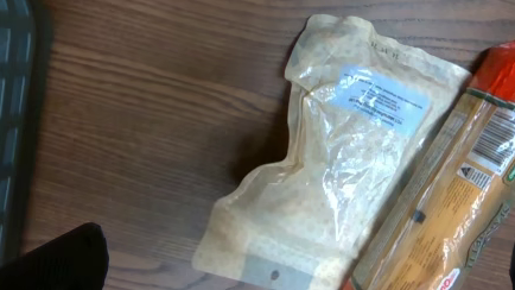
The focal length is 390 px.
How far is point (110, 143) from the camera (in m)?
0.322
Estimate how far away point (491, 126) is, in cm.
27.6
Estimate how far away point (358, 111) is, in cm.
28.8
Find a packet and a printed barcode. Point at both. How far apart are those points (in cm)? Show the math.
Packet: at (374, 89), depth ≈ 28.5 cm
Printed barcode: at (497, 144), depth ≈ 27.1 cm
Difference in the image plane ≈ 9.4 cm
Depth difference = 28.5 - 27.1 = 1.4 cm
Distance = √(difference in the image plane² + depth difference²) = √(9.4² + 1.4²) = 9.5 cm
